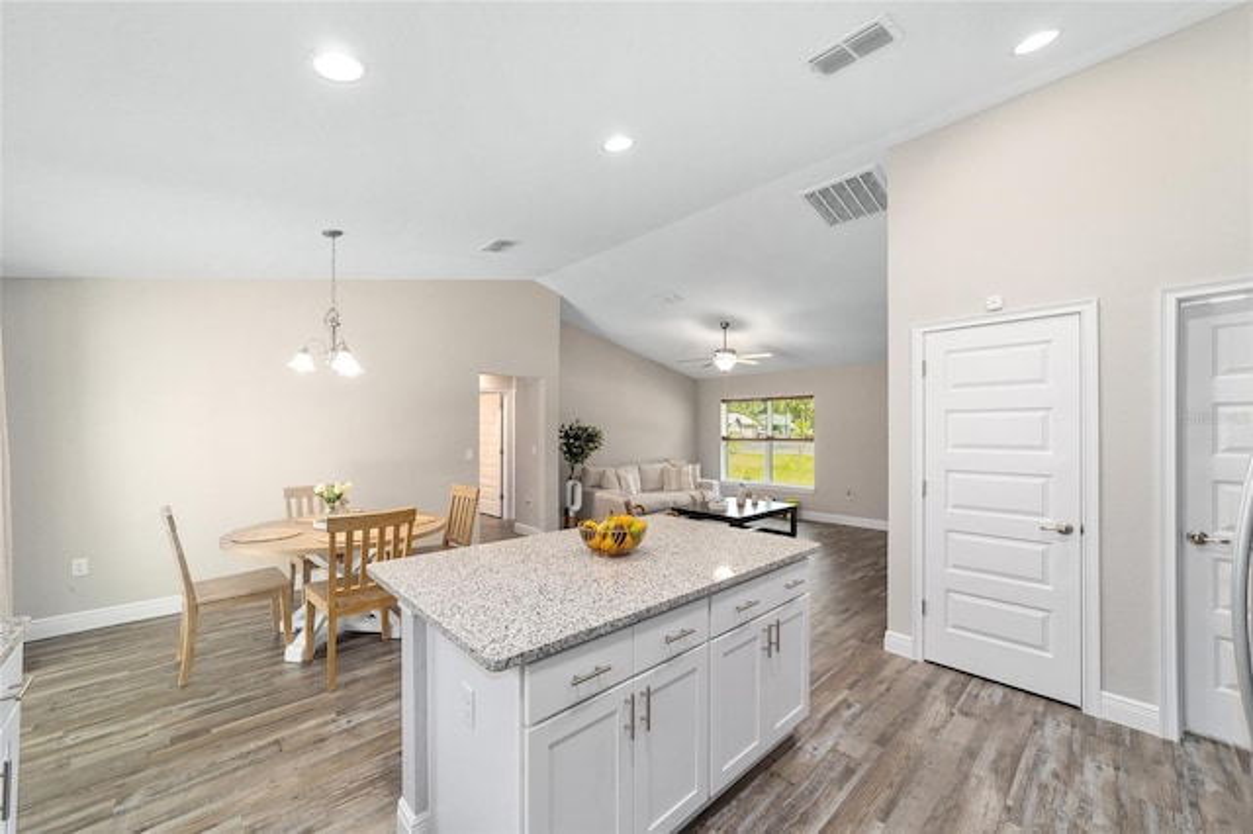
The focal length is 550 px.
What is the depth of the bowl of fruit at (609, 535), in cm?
226.2
